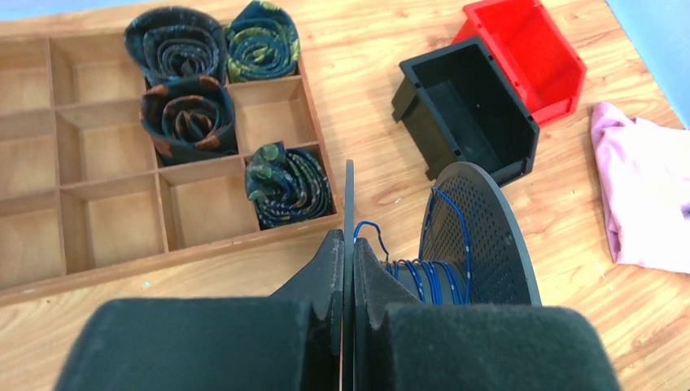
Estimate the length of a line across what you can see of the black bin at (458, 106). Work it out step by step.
True span: about 18.3 cm
Opposite edges: (426, 54), (503, 184)
Span in the image = sqrt((503 - 426)^2 + (184 - 54)^2) = 151 px
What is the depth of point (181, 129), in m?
0.36
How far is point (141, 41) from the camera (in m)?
0.37
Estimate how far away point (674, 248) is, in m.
0.47
